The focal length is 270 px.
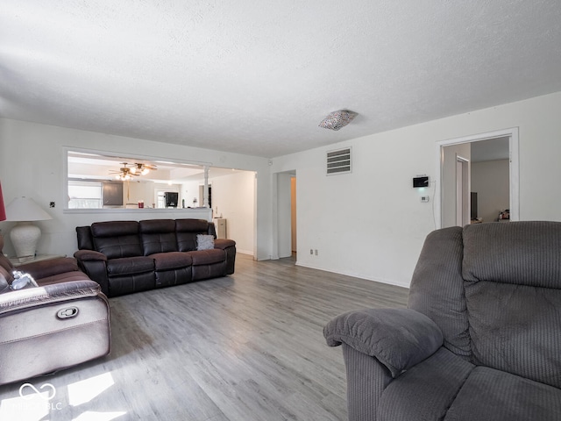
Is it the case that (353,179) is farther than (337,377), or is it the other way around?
(353,179)

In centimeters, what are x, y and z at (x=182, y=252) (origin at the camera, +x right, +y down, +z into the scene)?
(-168, 71, 466)

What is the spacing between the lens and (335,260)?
5.17 m

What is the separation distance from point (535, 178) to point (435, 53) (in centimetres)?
207

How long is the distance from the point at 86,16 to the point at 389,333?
2499 millimetres

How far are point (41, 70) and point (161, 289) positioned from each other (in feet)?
9.77

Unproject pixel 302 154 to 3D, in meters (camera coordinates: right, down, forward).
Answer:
(0.48, -1.19, 5.80)

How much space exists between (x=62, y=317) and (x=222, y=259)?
282 centimetres

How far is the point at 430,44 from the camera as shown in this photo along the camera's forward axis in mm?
2049

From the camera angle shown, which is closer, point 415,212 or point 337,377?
point 337,377

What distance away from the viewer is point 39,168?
3928 mm

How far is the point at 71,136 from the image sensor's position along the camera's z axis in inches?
165

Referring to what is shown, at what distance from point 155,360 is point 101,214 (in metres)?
3.24

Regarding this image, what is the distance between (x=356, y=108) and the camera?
3.35 meters

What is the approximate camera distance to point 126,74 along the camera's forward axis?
96.9 inches

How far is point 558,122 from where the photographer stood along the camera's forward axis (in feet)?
9.61

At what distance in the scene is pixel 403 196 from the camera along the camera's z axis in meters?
4.19

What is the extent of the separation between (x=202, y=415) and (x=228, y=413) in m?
0.14

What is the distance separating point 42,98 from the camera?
9.83 ft

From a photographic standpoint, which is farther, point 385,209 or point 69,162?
point 69,162

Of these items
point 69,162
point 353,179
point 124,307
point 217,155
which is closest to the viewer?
point 124,307

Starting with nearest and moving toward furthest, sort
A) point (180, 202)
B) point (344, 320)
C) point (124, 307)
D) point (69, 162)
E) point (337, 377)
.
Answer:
point (344, 320)
point (337, 377)
point (124, 307)
point (69, 162)
point (180, 202)

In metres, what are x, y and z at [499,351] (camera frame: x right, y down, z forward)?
(0.98, 0.63, 1.22)
